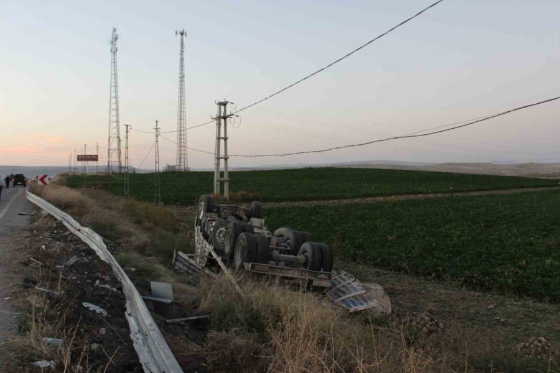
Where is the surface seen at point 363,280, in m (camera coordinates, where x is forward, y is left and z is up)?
(11.30, -2.15, -2.44)

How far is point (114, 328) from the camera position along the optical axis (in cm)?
503

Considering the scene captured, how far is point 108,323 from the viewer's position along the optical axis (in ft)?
16.8

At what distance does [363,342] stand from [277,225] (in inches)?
633

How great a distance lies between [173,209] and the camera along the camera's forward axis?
97.5 feet

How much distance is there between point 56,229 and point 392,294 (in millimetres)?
9005

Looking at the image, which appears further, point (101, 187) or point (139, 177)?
point (139, 177)

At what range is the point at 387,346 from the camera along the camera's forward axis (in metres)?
5.67

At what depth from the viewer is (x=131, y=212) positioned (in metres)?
20.0

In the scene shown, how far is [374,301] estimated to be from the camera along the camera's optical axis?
7754 mm

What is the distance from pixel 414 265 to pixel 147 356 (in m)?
9.85

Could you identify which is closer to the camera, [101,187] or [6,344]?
[6,344]

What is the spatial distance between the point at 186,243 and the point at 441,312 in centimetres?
875

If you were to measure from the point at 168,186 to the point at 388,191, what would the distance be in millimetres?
24761

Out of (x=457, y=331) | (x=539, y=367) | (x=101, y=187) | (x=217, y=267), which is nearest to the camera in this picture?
(x=539, y=367)

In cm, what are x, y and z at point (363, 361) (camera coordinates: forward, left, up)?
(466, -89, -187)

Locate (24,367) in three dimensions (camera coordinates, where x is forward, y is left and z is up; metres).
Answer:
(3.61, 2.11, -1.50)

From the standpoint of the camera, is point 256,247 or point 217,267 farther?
point 217,267

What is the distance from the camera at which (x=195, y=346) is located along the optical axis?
5098 millimetres

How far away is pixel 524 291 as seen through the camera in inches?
399

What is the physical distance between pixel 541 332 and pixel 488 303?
1.75 meters

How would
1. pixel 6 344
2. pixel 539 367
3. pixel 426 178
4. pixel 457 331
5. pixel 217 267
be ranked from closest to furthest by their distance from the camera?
1. pixel 6 344
2. pixel 539 367
3. pixel 457 331
4. pixel 217 267
5. pixel 426 178

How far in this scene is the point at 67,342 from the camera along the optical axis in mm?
4129
